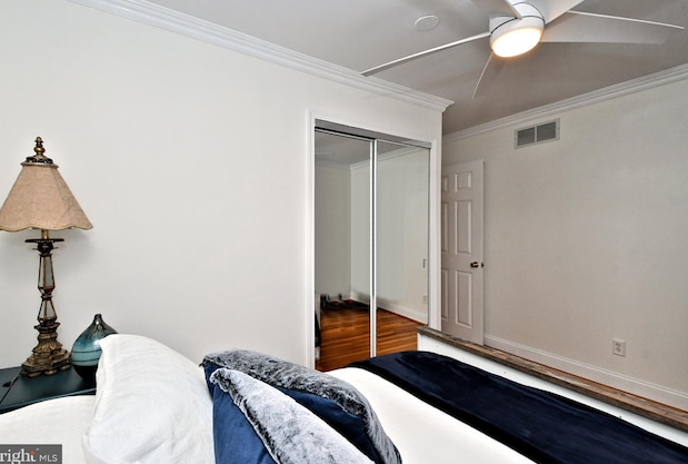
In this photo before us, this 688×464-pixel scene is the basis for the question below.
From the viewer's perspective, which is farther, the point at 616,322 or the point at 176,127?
the point at 616,322

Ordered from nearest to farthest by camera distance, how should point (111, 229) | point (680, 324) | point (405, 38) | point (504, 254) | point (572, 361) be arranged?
point (111, 229) < point (405, 38) < point (680, 324) < point (572, 361) < point (504, 254)

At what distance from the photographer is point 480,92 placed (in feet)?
10.00

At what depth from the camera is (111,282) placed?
5.93 ft

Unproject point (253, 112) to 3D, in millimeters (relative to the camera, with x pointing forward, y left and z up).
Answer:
(2264, 628, 828)

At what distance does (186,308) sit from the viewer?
203cm

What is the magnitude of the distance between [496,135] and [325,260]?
2.63m

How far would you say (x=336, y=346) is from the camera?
2.96 meters

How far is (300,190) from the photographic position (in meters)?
2.48

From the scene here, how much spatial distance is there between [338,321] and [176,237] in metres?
1.55

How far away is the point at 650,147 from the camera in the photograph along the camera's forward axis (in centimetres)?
276

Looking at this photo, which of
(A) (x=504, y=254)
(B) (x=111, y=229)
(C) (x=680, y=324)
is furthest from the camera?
(A) (x=504, y=254)

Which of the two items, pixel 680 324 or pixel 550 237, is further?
pixel 550 237

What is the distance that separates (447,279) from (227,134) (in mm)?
3231

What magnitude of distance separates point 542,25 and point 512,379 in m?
1.65

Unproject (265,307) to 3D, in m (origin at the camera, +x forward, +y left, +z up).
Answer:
(2.32, 0.56, -0.54)

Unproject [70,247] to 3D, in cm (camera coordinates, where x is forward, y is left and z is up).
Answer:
(172, 145, -8)

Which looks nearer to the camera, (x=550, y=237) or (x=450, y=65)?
(x=450, y=65)

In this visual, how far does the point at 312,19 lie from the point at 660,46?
240 centimetres

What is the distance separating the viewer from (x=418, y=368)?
159 centimetres

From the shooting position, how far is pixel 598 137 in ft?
10.1

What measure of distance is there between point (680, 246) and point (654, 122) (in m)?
1.03

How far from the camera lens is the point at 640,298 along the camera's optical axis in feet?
9.23
